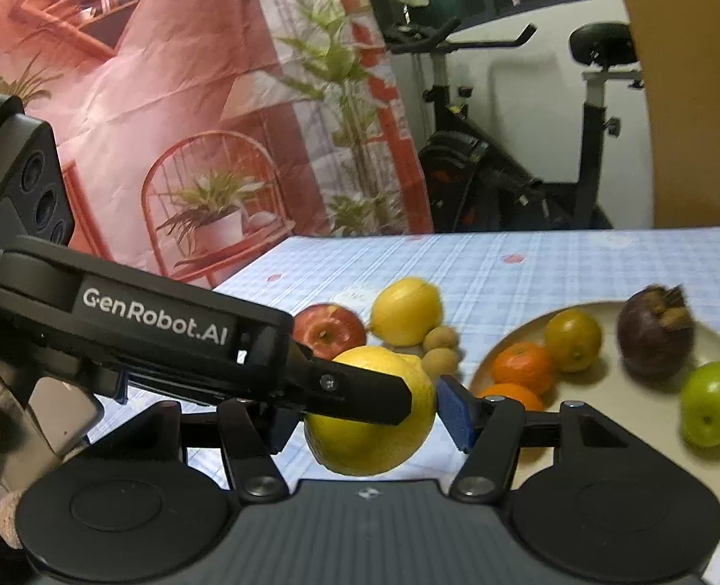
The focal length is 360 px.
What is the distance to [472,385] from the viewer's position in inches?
8.32

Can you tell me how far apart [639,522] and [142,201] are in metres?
1.04

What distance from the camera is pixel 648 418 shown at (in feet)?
0.51

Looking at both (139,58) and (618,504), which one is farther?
(139,58)

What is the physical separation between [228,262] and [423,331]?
2.733ft

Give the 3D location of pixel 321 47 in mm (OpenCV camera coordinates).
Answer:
(-122, -748, 932)

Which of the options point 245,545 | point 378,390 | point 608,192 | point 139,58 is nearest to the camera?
point 245,545

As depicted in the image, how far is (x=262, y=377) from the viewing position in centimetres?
7.9

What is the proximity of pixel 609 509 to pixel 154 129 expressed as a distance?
1.05m

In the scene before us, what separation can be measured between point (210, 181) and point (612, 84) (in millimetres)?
1238

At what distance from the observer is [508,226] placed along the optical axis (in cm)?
116.2

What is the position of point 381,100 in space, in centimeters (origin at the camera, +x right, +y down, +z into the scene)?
(6.6, -63.0, 107.9)

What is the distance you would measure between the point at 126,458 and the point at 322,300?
37.9 centimetres

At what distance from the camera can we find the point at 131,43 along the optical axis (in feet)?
2.17

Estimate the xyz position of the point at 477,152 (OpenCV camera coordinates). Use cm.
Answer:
(37.8, -45.4, 107.5)

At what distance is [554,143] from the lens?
1.09 m

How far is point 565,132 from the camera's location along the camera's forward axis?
1.03 metres

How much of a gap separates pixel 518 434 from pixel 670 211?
1.970 ft

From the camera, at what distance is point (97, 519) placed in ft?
0.13

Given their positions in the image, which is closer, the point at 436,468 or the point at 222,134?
the point at 436,468

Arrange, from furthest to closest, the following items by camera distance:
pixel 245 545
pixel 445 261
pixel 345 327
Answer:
1. pixel 445 261
2. pixel 345 327
3. pixel 245 545

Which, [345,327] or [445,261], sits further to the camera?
[445,261]

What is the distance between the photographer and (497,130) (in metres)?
1.27
